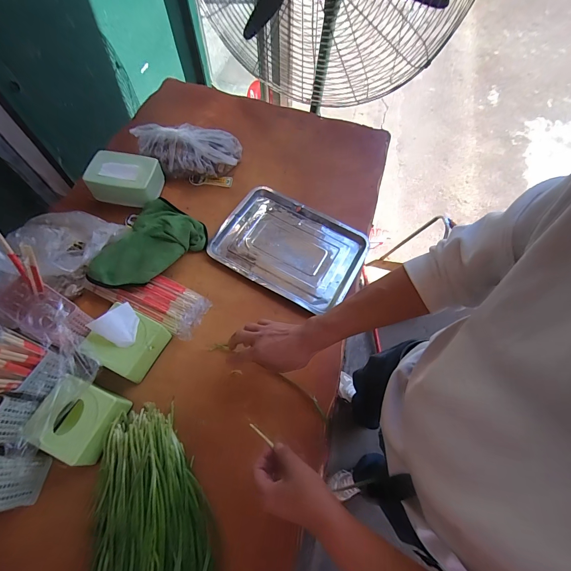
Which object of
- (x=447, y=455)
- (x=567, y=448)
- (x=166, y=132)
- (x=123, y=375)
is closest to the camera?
(x=567, y=448)

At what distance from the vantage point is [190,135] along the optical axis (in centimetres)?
78.8

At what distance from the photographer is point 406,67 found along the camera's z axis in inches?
32.32

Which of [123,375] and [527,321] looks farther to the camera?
[123,375]

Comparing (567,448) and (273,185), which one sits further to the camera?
(273,185)

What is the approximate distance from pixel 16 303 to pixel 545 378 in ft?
2.482

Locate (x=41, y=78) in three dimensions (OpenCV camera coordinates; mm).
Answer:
(-648, -548, 819)

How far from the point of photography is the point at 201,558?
45.9 cm

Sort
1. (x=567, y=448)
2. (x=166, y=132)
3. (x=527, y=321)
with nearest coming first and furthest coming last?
(x=567, y=448)
(x=527, y=321)
(x=166, y=132)

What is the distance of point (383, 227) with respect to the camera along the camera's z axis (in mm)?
1666

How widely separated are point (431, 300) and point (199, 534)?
503mm

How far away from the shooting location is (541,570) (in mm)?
217

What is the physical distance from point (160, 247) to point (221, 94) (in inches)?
25.20

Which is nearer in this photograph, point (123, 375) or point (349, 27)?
point (123, 375)

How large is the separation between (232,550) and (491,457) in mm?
420

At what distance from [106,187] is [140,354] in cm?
42.8

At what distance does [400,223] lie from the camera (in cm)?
173.6

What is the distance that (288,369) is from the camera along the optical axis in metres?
0.522

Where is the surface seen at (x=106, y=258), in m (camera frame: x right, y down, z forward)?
(-0.381, -0.057, 0.659)

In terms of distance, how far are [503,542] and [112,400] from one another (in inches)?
21.07

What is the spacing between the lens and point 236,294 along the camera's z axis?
2.273ft

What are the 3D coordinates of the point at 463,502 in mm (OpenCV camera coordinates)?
(170, 208, 295)

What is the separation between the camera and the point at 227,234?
76.1 cm
